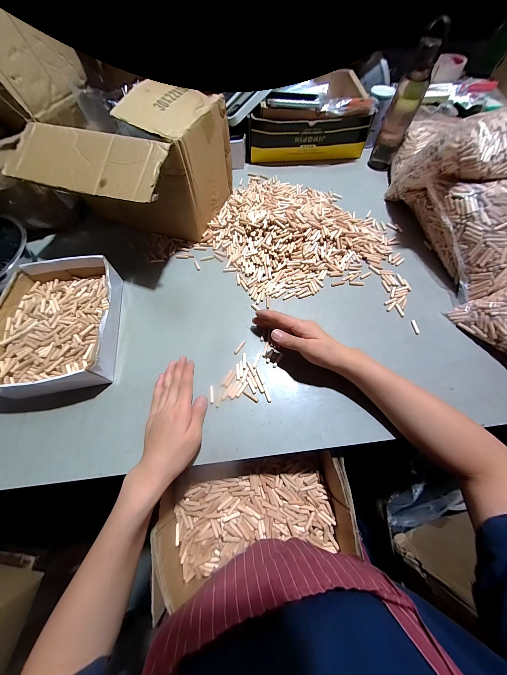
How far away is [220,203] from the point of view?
561 millimetres

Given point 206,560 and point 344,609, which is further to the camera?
point 206,560

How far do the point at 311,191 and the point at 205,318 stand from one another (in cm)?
46.0

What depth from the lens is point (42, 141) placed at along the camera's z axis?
371mm

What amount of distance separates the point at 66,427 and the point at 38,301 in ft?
0.801

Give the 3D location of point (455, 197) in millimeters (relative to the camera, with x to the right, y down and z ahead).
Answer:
(370, -256, 401)

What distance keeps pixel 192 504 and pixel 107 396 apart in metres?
0.233

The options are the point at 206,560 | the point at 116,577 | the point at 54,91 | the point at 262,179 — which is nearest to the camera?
the point at 116,577

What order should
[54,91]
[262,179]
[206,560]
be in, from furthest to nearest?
[262,179] → [54,91] → [206,560]

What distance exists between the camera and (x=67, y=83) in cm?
41.6

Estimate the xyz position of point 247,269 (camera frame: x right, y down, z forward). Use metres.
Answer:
(-0.013, -0.149, 0.476)

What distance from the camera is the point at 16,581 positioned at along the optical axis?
1.392 ft

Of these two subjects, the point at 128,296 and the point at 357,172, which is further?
the point at 357,172

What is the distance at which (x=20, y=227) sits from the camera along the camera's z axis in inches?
17.46

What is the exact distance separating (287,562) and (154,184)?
20.86 inches

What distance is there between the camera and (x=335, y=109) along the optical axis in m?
0.541

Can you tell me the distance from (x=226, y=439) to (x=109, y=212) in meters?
0.596

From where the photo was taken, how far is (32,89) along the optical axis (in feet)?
1.256

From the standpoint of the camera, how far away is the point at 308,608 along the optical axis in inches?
7.32

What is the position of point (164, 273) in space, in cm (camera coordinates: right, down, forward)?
(-19.5, -14.1, 48.1)

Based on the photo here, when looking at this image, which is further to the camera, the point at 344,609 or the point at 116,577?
the point at 116,577

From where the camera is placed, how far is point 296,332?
0.346 meters

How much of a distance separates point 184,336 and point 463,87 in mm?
985
